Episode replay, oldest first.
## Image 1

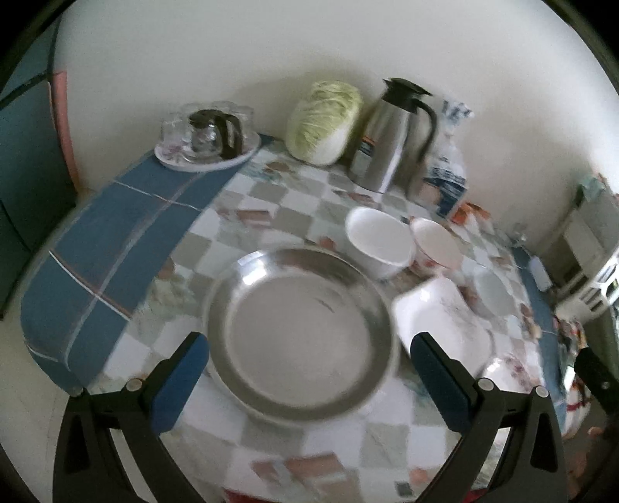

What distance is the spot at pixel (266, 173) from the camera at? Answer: 48.2 cm
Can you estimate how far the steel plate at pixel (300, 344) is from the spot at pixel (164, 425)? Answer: 22.5 cm
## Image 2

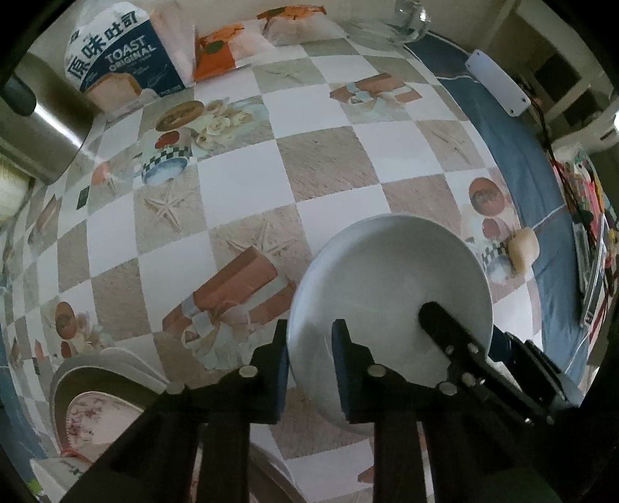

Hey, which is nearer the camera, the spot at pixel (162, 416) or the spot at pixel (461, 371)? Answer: the spot at pixel (162, 416)
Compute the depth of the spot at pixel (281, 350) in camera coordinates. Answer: 9.7 cm
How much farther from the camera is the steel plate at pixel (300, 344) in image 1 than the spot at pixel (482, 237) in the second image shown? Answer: 10.4 cm
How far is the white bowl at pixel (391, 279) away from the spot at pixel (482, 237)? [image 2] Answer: 11.8 cm
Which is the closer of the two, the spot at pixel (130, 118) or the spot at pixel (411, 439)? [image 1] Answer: the spot at pixel (411, 439)
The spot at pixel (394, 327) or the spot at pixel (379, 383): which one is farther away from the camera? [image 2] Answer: the spot at pixel (394, 327)
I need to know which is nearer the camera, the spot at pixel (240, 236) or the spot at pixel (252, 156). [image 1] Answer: the spot at pixel (240, 236)
